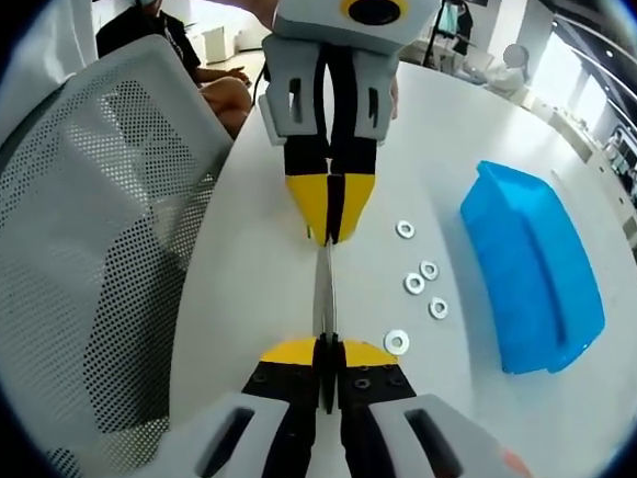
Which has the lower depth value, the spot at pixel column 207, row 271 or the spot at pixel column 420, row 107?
the spot at pixel column 207, row 271
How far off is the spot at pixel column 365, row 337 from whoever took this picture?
12.6 cm
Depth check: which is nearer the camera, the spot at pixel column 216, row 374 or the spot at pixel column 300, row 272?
the spot at pixel column 216, row 374
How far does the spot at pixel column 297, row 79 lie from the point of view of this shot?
10.3 cm
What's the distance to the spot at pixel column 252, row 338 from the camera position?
12.2 cm
